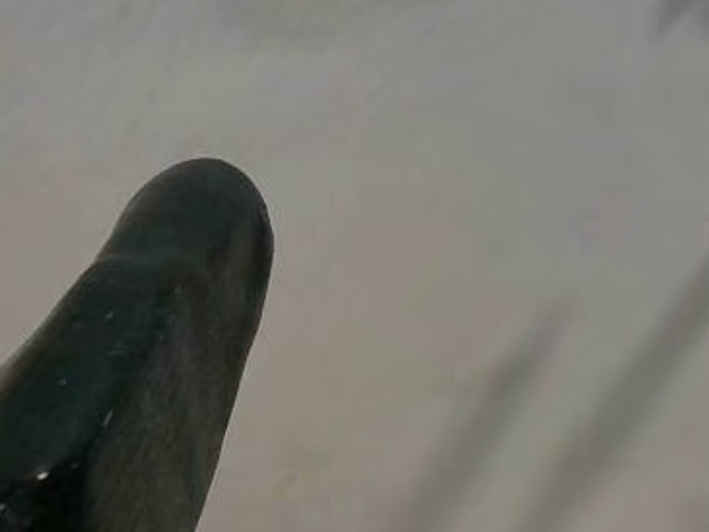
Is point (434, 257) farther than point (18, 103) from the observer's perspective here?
Yes

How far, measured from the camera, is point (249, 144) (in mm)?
210

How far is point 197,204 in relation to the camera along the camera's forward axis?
0.091 metres

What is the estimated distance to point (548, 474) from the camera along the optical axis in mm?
337

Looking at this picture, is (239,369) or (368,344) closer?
(239,369)

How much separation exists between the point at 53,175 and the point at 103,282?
0.142 metres

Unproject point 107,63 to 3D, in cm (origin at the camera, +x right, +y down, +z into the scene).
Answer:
(-5.7, -4.8, 18.9)

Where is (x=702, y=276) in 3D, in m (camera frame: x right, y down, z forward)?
(0.129, 0.005, 0.281)

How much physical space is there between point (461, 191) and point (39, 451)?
0.607 feet

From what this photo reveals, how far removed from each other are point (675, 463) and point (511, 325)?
138 mm

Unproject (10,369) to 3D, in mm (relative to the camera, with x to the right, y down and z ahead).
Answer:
(-27, 8, 68)

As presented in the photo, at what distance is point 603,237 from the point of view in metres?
0.259

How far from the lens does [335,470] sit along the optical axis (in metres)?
0.303

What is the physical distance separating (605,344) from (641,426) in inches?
2.38

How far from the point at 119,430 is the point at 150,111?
0.147m

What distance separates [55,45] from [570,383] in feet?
0.705

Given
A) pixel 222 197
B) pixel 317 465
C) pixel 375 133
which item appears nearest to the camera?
pixel 222 197

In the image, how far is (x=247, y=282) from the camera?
96 mm

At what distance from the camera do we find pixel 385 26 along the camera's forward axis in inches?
7.73

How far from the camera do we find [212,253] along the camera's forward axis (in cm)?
8.4

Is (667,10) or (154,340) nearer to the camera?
(154,340)

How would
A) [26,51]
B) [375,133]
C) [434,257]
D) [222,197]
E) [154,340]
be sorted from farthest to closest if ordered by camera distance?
[434,257] > [375,133] > [26,51] > [222,197] > [154,340]

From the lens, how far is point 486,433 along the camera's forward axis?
1.020ft
